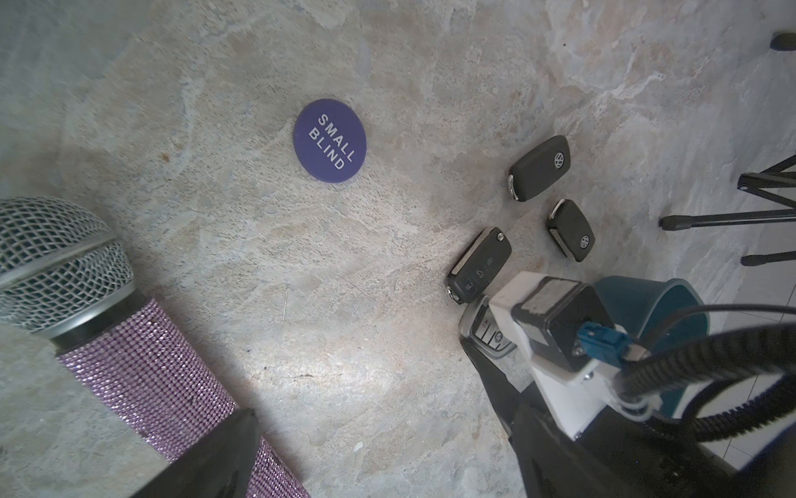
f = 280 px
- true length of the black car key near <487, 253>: 6.7 cm
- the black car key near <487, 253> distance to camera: 23.2 cm
